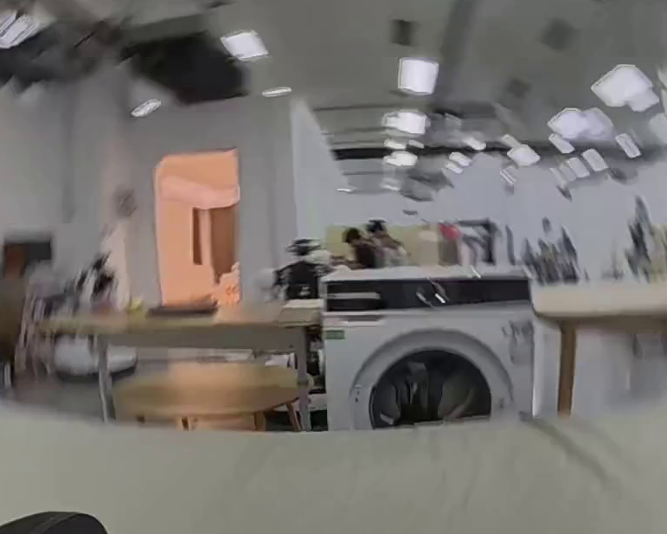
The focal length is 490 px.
farther item, pixel column 41, row 241 vs pixel column 262, row 123: Pixel column 262, row 123.
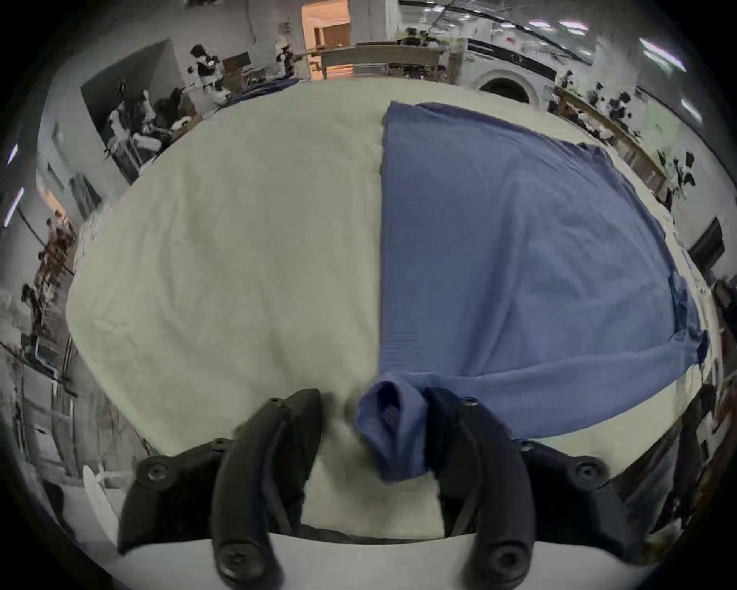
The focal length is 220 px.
farther item, pixel column 355, row 158 vs pixel column 224, row 156: Pixel column 224, row 156.
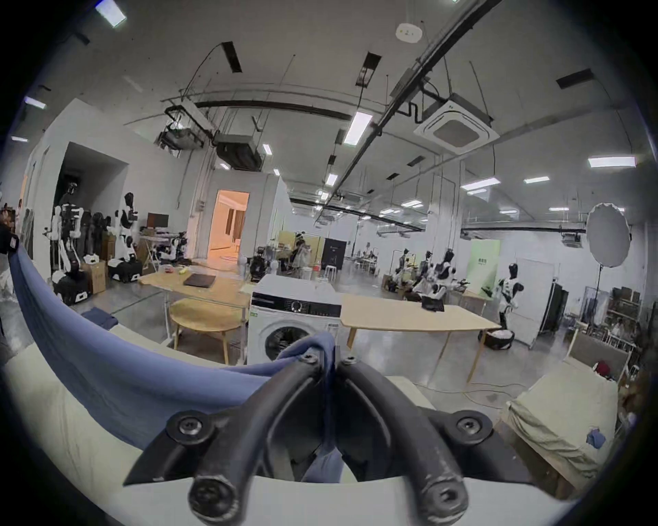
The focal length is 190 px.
farther item, pixel column 253, row 185 vs pixel column 322, row 253: Pixel column 322, row 253.
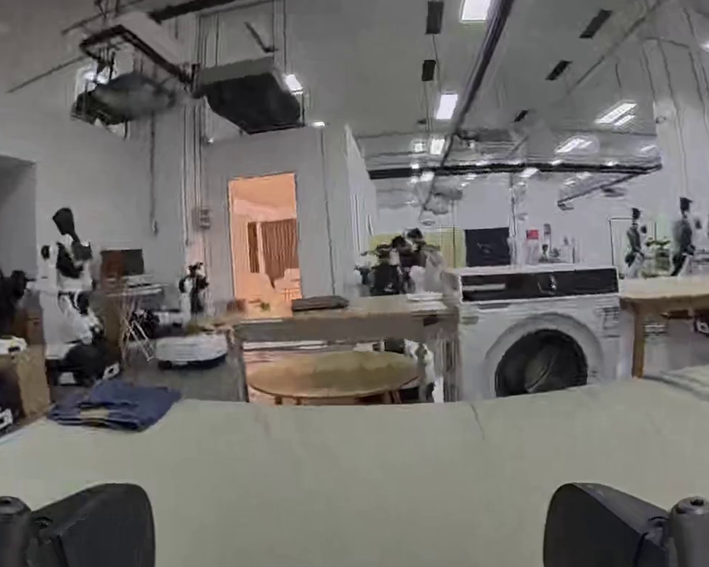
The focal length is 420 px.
farther item, pixel column 272, row 45 vs pixel column 179, row 187: Pixel column 272, row 45.
